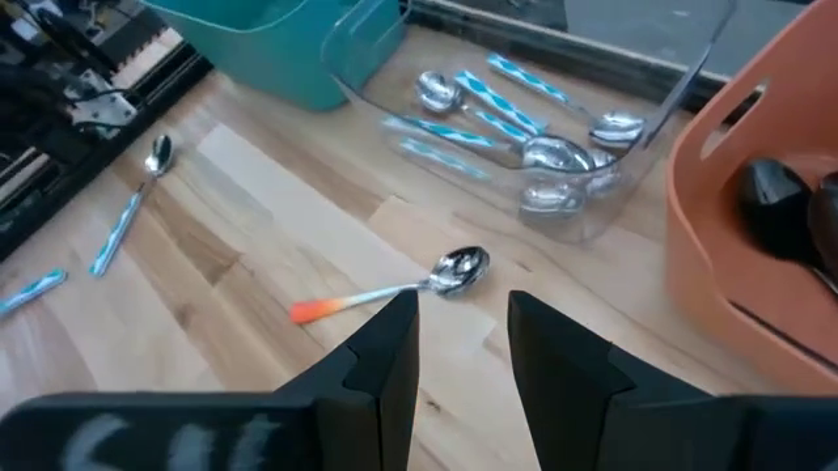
- To keep the part of the orange bin at [783, 132] in view, which half of the photo should you cover, the right or left?
= left
- If the teal bin at [257, 37] were pushed to the right in the image, would it end up nearer the photo's centre?
= yes
